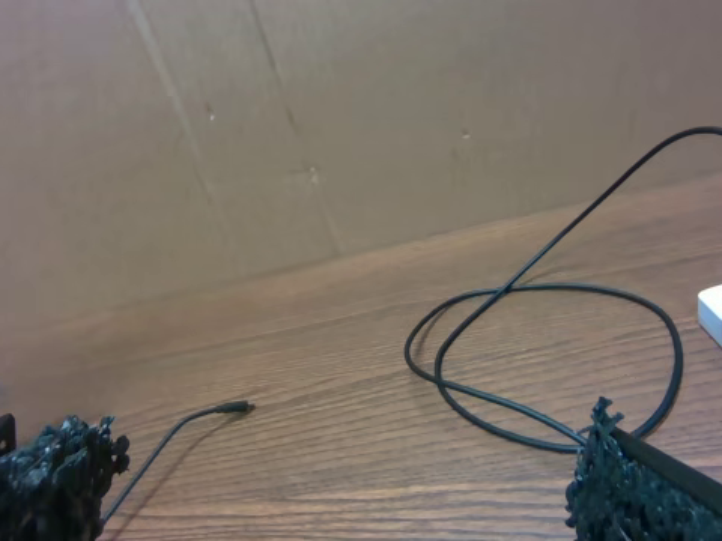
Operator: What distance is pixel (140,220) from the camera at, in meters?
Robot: Approximately 0.679 meters.
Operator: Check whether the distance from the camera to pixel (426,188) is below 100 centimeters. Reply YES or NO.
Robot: YES.
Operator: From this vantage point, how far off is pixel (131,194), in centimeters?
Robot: Approximately 66.3 centimeters.
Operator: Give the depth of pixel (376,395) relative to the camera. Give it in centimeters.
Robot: Approximately 38.8 centimeters.
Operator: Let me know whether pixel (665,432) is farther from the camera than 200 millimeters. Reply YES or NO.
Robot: YES.
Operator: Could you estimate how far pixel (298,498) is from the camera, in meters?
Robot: Approximately 0.323 meters.
